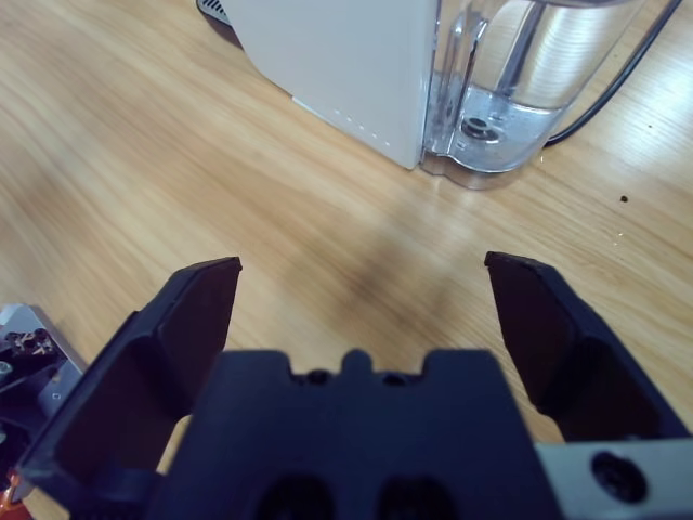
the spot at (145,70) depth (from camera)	0.30m
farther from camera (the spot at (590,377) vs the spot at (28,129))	the spot at (28,129)
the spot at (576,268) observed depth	0.21m
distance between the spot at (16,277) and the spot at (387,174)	0.33m
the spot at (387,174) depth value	0.25m
